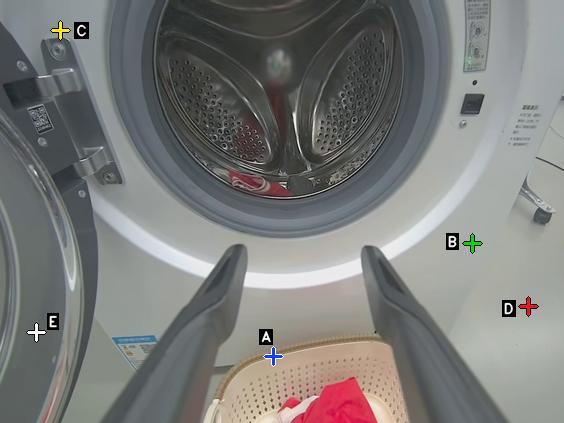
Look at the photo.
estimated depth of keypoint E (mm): 210
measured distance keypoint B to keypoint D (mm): 414
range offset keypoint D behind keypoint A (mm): 190
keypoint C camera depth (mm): 235
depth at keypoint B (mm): 362
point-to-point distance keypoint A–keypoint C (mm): 419
